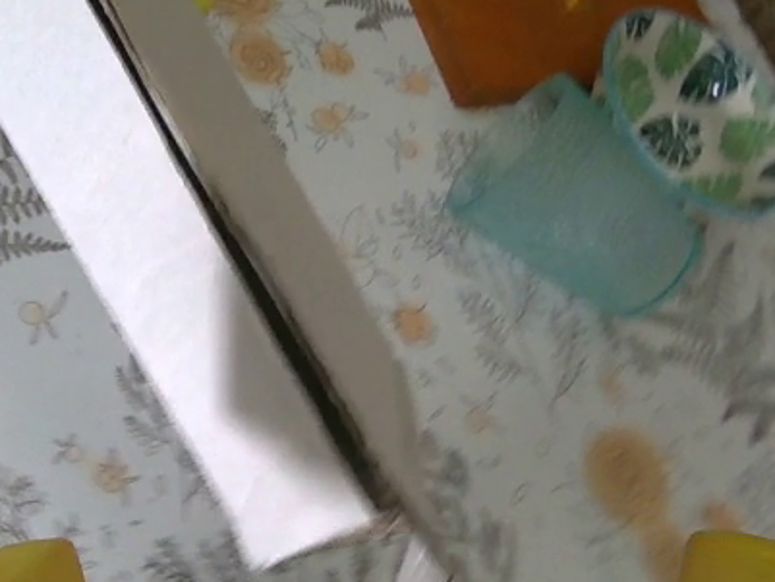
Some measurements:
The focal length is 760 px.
Query: Scanning the photo from its right edge to its left, does the centre come after or before the teal textured cup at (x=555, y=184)?
Result: after
Query: If horizontal pixel positions are counted from the image's left edge, is the teal textured cup's value larger or smaller than the gripper's?
Result: larger
